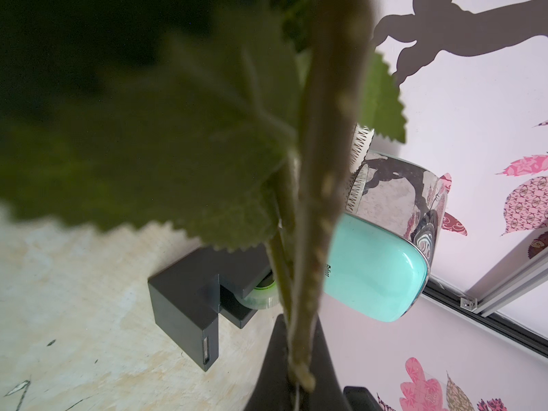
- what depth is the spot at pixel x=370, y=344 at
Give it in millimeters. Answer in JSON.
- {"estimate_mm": 636}
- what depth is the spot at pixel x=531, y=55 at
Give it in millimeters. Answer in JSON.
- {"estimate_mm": 279}
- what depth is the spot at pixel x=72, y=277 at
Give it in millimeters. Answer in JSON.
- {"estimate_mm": 129}
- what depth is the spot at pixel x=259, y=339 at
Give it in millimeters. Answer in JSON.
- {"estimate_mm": 418}
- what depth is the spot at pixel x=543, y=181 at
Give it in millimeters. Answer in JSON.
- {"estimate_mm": 363}
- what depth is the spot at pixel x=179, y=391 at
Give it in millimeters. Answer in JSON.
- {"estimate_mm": 259}
